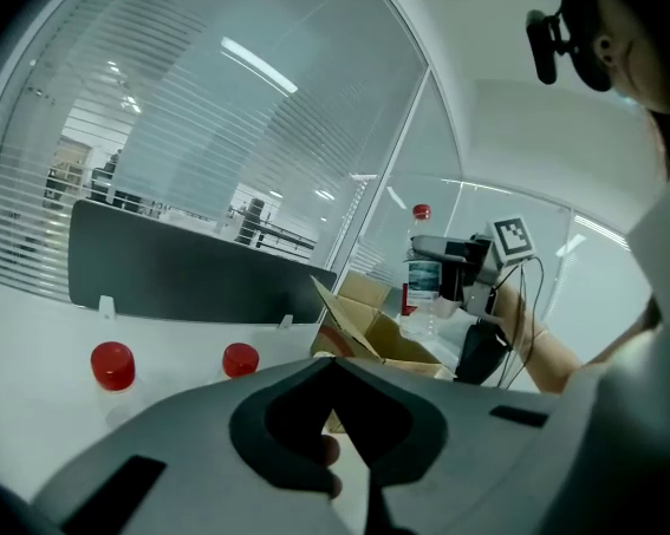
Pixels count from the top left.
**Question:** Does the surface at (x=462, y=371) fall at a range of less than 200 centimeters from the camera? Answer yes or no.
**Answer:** yes

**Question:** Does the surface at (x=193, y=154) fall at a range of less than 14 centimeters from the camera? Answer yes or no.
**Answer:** no

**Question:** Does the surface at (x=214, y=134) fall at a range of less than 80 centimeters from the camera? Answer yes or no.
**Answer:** yes

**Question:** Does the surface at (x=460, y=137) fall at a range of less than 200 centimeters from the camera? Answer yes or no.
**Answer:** yes

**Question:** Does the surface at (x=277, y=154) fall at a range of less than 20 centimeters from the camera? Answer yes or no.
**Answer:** no

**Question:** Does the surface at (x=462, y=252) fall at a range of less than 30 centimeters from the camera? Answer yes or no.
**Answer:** yes

